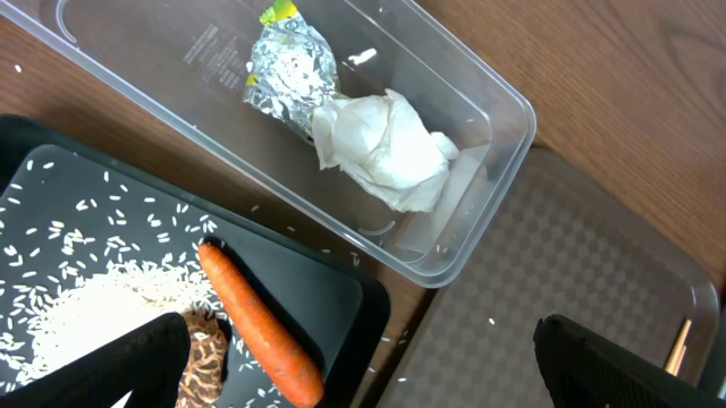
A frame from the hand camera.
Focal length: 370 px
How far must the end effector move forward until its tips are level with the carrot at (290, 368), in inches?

4.2 in.

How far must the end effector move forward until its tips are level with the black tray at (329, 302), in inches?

6.0 in.

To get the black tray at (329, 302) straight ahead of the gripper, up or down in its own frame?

Down.

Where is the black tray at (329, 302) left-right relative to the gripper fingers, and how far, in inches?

Left: 1.1 in.

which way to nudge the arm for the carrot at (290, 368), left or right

Left.

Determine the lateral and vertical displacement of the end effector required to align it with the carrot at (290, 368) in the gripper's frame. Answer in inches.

Left: 2.0 in, then down: 5.5 in.

